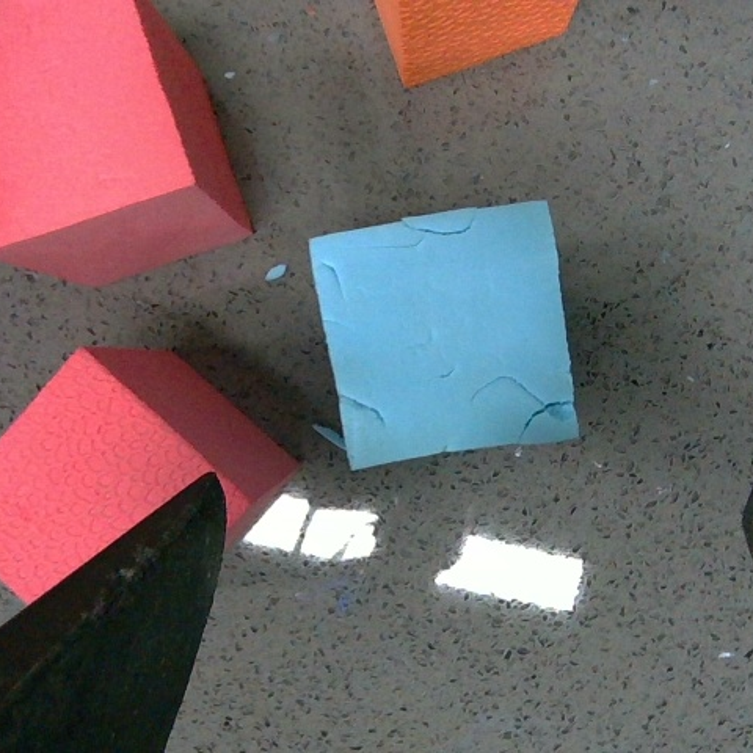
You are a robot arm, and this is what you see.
**Question:** How far across, left or right, is the light-blue foam cube near [446, 333] from the jaws?
**Answer:** 0.004 m left

**Question:** How far are the gripper fingertips from the orange foam cube near [469, 32]?
**Answer:** ~0.157 m

**Question:** Distance of the light-blue foam cube near [446, 333] from the lens?
**Answer:** ~0.155 m

